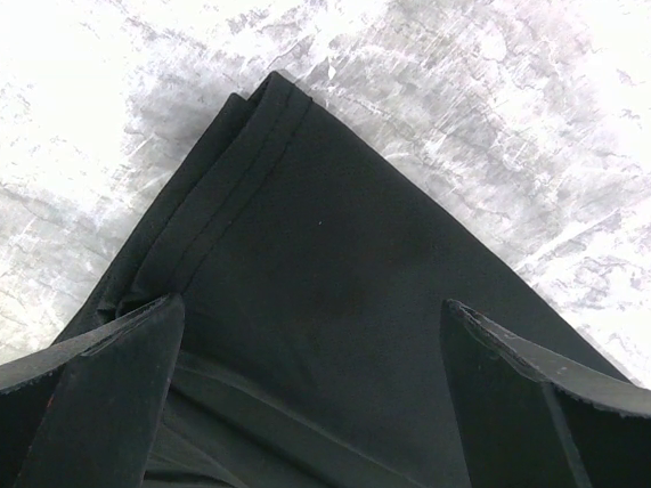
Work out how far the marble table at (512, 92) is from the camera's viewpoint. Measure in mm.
Approximately 146 millimetres
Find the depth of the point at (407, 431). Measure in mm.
Approximately 201 millimetres
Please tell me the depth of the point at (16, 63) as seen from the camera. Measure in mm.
Approximately 123 millimetres
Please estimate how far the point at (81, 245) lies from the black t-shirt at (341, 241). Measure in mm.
Approximately 87 millimetres
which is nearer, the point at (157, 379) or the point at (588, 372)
The point at (588, 372)
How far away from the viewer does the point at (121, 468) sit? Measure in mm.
Approximately 105 millimetres
